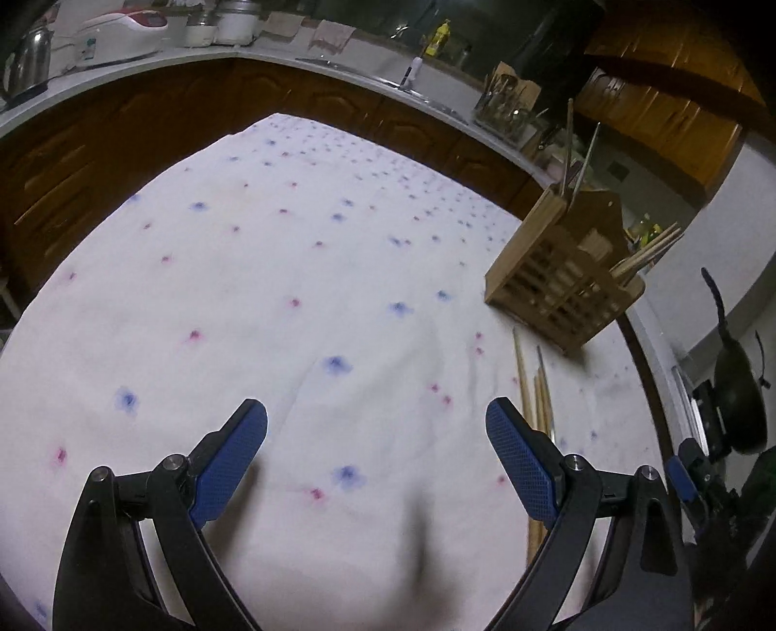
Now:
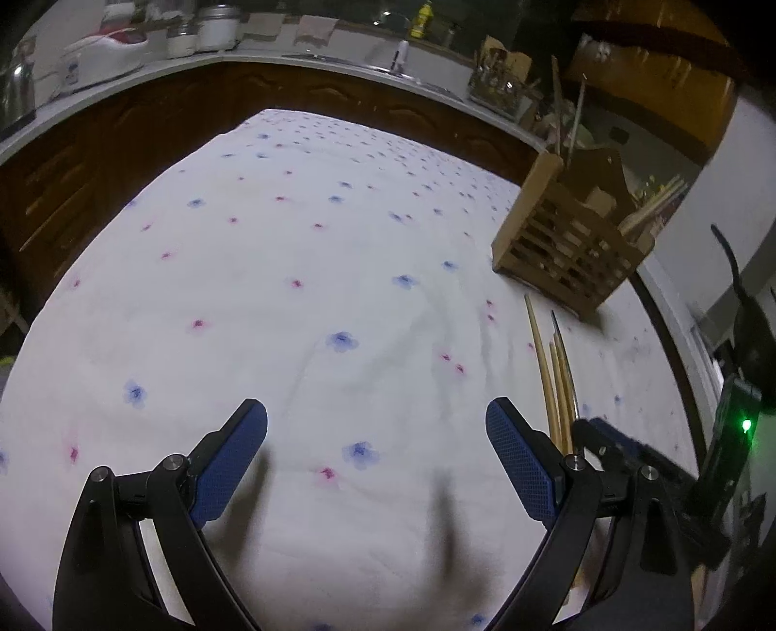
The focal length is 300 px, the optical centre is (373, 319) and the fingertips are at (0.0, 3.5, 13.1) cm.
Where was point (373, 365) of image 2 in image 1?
[364, 391]
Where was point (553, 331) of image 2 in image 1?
[537, 366]
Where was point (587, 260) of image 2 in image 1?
[577, 300]
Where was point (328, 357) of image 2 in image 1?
[321, 380]
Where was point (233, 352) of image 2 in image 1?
[227, 367]
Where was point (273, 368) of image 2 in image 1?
[267, 386]
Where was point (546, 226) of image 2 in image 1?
[541, 265]
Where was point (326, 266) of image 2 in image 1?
[324, 287]
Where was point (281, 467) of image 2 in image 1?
[271, 484]
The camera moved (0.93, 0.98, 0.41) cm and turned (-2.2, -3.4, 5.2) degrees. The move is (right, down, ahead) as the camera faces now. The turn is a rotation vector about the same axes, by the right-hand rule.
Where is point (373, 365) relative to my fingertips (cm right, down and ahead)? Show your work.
Match in image 1: (364, 391)
Lens distortion: small
Corrected for the turn = (364, 391) rotated by (2.2, 3.4, -5.2) degrees = (388, 379)
Shift in x = 388 − 373 = 15 px
Pixels from centre = 388 − 373 = 15 px
Depth = (focal length × move right − pixels from centre × move ahead) ÷ shift = (300 × 0.93 − 15 × 0.41) ÷ 15 = (279 − 6.15) ÷ 15 = 272.85 ÷ 15 = 18.2 cm
Right of the camera = (x − centre x) × depth ÷ focal length = (373 − 373) × 18.2 ÷ 300 = 0.0 cm
Down from the camera = (y − centre y) × depth ÷ focal length = (365 − 319) × 18.2 ÷ 300 = 2.8 cm
Offset = (right, down, depth) − fingertips = (0.0, 2.8, 18.2) − (0.0, 3.5, 13.1) = (0.0, -0.7, 5.1) cm
Is that point where the fingertips would close? no
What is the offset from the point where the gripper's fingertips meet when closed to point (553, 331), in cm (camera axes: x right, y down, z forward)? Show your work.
Match in image 1: (537, 366)
Lens distortion: too large to triangulate
Depth ≈ 26.3 cm
Right of the camera ≈ 18.1 cm
Down from the camera ≈ 1.3 cm
Offset = (right, down, depth) − fingertips = (18.1, 1.3, 26.3) − (0.0, 3.5, 13.1) = (18.1, -2.2, 13.2) cm
Is that point where the fingertips would close? no
